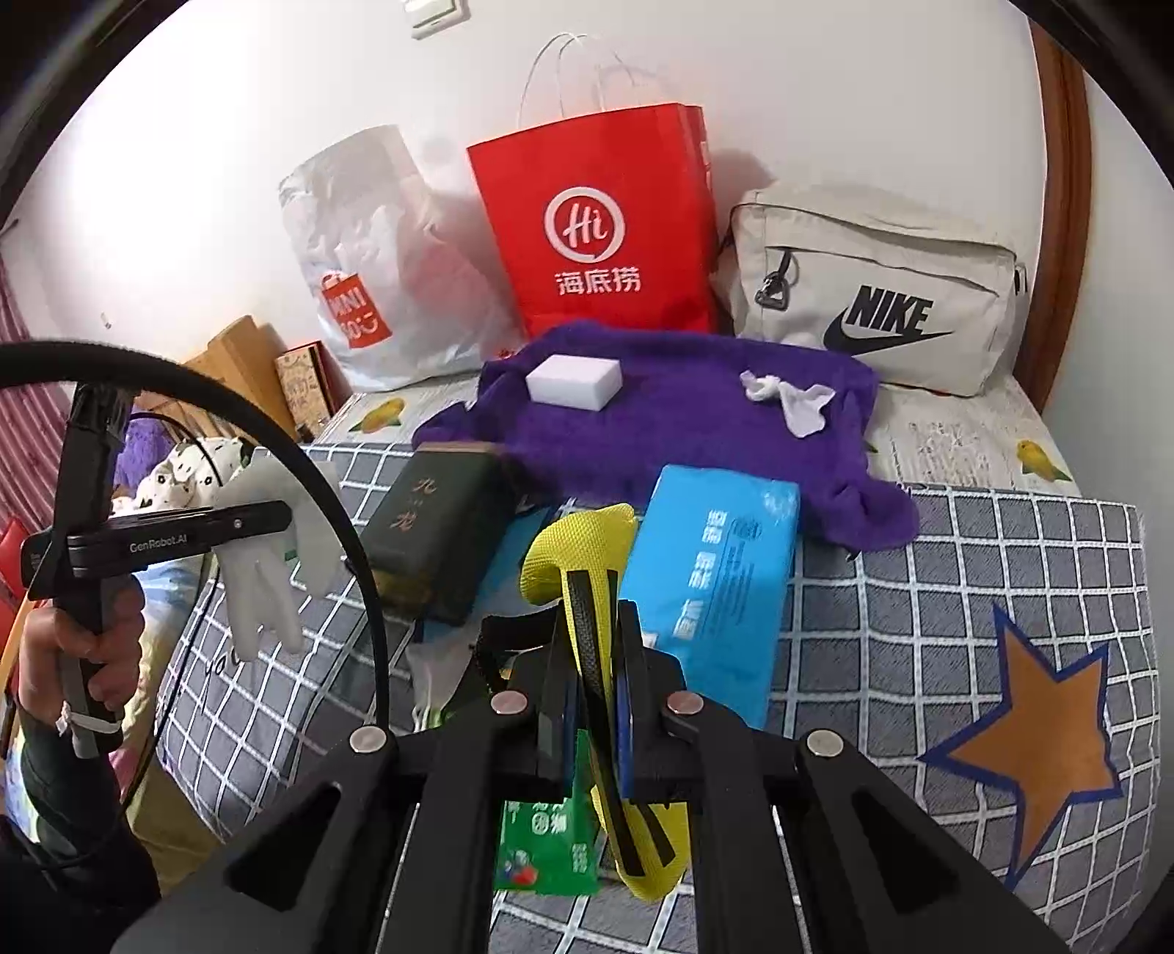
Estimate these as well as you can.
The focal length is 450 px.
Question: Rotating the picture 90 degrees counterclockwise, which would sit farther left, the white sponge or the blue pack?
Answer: the white sponge

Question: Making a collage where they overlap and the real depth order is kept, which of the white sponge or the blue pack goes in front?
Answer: the blue pack

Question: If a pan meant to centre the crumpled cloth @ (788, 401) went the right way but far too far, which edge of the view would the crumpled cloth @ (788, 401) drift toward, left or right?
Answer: left

